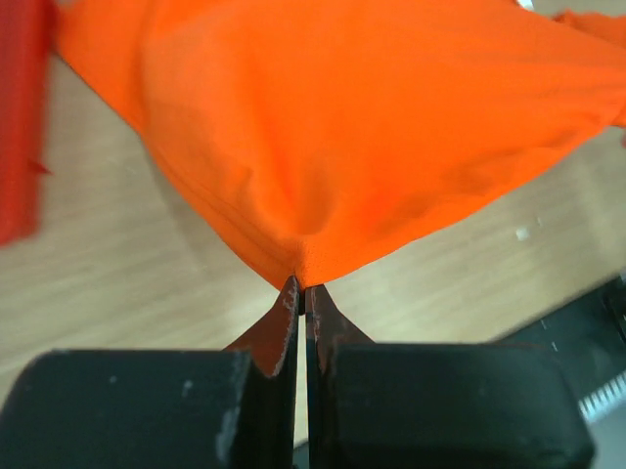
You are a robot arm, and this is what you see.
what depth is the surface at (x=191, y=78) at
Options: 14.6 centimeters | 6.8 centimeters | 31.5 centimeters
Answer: 31.5 centimeters
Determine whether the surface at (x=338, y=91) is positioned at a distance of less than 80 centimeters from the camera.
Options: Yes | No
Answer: Yes
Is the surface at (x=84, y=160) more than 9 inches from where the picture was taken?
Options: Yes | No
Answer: Yes
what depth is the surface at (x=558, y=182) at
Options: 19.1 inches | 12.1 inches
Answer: 19.1 inches
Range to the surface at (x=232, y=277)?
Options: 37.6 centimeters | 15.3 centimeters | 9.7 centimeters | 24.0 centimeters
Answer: 37.6 centimeters
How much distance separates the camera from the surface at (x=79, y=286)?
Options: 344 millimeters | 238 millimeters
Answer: 344 millimeters
